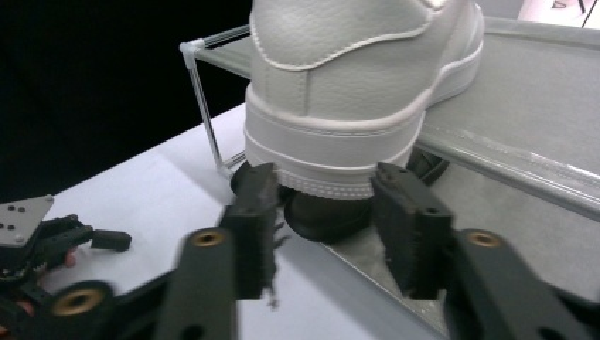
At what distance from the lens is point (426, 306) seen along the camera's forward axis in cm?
29.1

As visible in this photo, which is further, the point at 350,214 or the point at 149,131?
the point at 149,131

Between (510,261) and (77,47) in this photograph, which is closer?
(510,261)

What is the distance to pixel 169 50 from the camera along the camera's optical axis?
1178 mm

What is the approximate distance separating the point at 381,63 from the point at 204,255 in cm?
15.0

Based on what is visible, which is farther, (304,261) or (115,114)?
(115,114)

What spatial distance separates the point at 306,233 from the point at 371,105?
0.198m

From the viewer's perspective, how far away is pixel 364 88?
17.8 centimetres

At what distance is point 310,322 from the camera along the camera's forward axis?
0.293 m

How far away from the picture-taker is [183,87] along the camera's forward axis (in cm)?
127.1

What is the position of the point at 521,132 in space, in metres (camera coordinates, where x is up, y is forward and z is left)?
(0.024, 0.194, -0.141)

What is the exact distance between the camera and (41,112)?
1.019 m

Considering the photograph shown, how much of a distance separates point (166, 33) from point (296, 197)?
106.6 centimetres

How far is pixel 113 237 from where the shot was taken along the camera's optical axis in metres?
0.360

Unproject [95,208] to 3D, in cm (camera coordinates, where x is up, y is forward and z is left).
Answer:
(-5.6, 43.5, 29.0)

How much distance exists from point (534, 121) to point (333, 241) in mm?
220

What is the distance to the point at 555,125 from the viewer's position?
0.198 m
